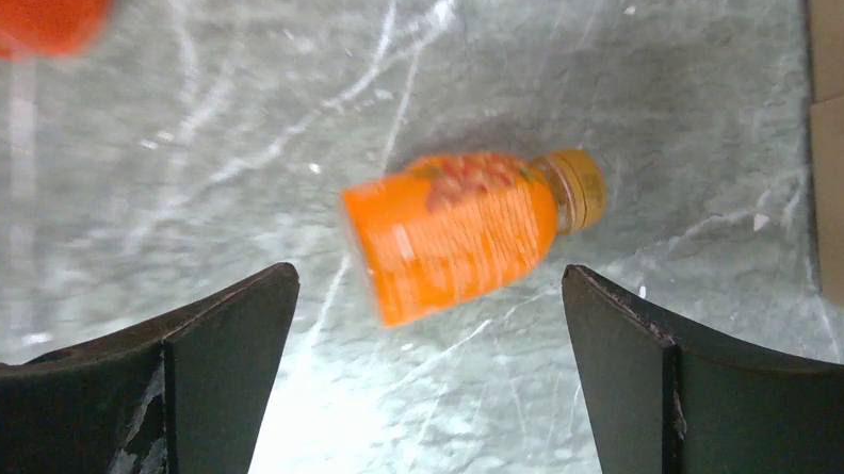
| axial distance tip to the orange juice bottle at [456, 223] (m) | 0.032 |
